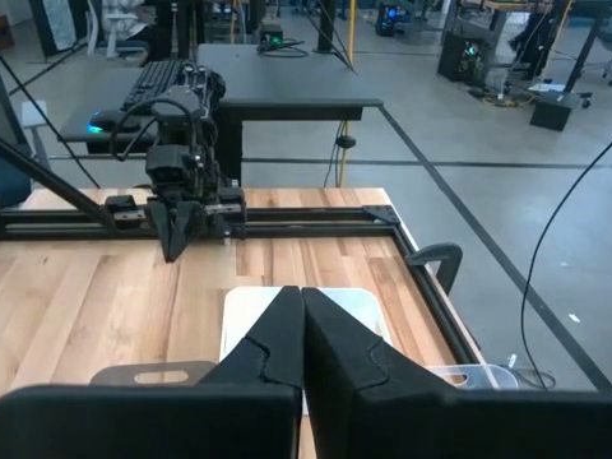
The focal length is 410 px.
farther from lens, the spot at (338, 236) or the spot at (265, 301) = spot at (338, 236)
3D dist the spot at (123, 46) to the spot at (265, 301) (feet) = 12
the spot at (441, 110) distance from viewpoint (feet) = 14
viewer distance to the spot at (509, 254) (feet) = 8
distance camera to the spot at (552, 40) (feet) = 14
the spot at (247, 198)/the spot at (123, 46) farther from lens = spot at (123, 46)
